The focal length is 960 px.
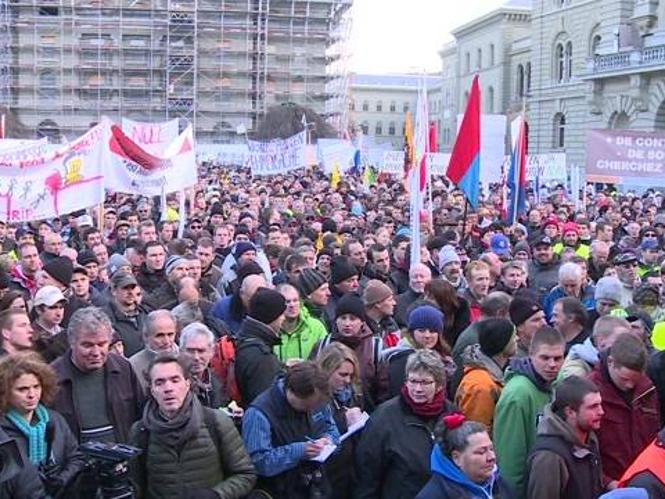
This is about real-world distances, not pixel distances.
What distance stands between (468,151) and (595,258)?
2050mm

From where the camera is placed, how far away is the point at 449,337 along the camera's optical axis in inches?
266

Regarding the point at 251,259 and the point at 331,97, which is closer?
the point at 251,259

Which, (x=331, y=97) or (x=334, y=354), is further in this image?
(x=331, y=97)

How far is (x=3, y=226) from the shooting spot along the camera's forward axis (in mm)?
12212

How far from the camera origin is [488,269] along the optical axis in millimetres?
7767

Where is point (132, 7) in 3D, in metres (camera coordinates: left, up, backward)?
(11.56, 13.96, -55.29)

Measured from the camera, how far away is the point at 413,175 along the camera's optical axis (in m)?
9.15

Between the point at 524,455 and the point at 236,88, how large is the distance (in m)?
54.6

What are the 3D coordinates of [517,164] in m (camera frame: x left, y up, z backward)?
(-2.52, 1.16, -13.10)

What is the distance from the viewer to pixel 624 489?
3.30 m

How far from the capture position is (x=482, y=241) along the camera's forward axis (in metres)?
12.1

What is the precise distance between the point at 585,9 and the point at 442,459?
45056 mm

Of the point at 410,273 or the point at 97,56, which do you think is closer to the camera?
the point at 410,273

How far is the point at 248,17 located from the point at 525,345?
54.3 meters

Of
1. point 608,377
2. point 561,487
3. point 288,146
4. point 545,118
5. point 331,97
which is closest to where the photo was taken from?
point 561,487

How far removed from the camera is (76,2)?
179 ft

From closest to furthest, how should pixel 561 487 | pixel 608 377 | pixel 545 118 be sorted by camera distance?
pixel 561 487 < pixel 608 377 < pixel 545 118

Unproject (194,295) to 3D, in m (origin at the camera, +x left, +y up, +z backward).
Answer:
(0.98, -0.33, -6.84)

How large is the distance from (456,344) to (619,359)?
159cm

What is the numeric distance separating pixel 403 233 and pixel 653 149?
4.79 meters

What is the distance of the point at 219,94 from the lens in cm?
5748

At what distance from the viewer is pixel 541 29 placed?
165ft
